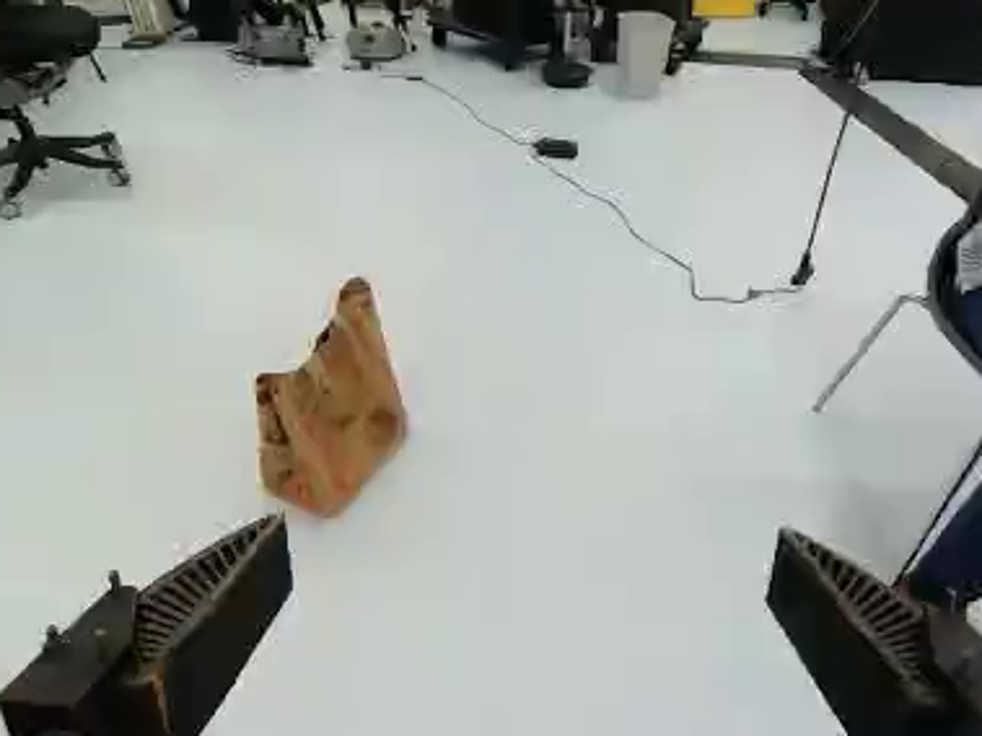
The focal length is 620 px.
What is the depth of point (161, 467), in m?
1.359
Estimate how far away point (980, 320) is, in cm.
97.5
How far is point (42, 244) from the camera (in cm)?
212.9
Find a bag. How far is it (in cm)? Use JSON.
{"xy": [332, 405], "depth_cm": 122.7}
